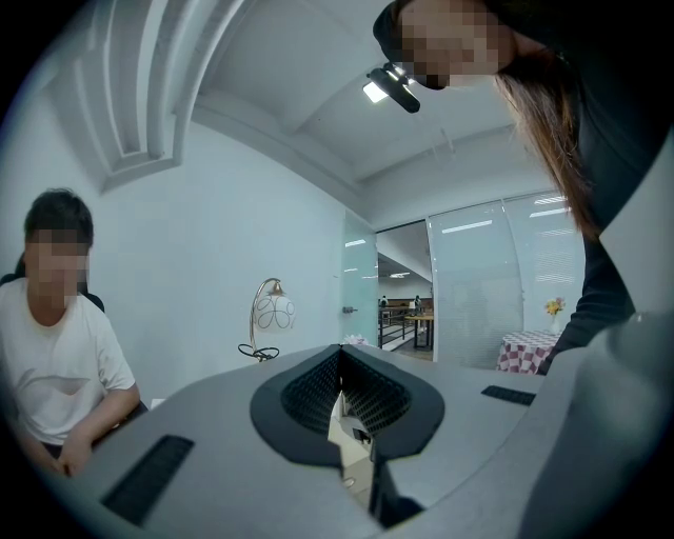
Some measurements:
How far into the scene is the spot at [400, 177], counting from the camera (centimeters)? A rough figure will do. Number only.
251
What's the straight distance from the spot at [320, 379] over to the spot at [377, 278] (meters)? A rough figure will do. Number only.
2.60
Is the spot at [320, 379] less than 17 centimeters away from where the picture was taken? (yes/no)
yes
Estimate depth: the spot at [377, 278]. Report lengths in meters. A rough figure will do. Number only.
2.60
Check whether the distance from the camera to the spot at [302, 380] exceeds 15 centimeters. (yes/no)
no
